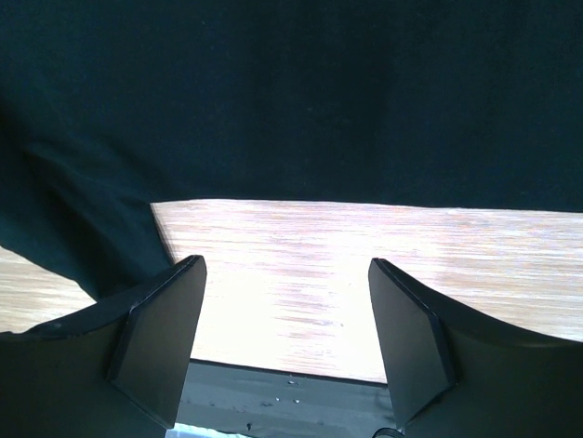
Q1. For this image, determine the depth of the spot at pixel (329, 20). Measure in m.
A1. 0.160

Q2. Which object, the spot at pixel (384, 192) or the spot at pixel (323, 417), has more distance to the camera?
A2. spot at pixel (323, 417)

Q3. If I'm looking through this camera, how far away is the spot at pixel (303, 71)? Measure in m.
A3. 0.173

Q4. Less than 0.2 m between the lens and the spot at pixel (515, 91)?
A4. yes

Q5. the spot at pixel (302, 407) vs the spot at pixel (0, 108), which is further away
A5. spot at pixel (302, 407)

